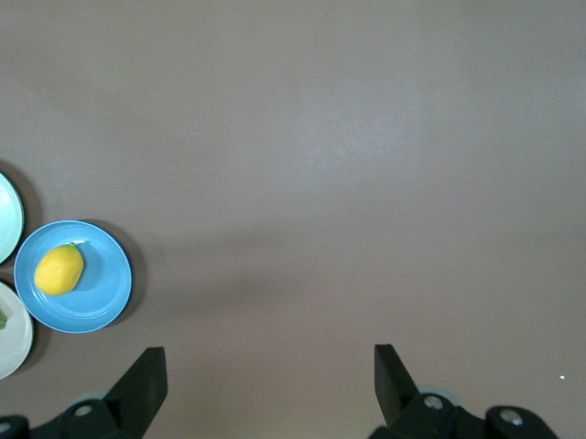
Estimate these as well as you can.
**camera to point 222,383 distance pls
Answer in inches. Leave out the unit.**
25.5

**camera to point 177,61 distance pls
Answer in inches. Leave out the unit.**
22.8

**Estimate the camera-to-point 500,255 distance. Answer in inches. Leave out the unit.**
24.5

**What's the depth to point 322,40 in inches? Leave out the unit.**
22.7

